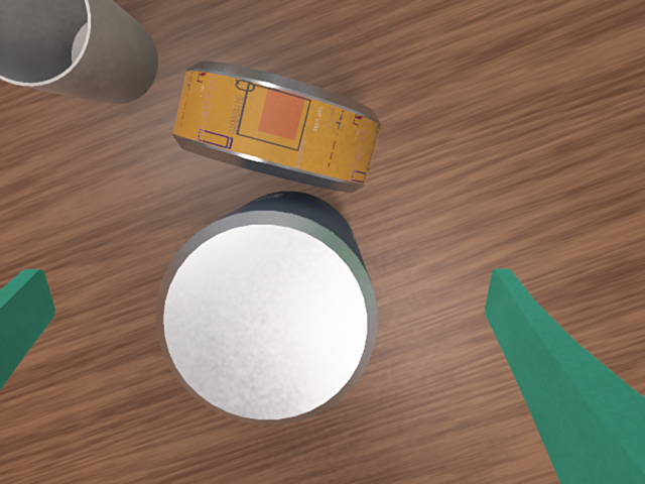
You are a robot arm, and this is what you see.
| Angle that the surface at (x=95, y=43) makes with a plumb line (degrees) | 0 degrees |
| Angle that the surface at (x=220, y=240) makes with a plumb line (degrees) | 89 degrees |
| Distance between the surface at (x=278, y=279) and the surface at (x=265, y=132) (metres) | 0.05 metres |
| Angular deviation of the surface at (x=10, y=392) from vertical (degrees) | 90 degrees |
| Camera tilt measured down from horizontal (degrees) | 81 degrees |
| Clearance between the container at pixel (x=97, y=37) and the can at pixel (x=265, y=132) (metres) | 0.03 metres |
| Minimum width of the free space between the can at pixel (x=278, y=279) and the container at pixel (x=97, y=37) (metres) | 0.07 metres |
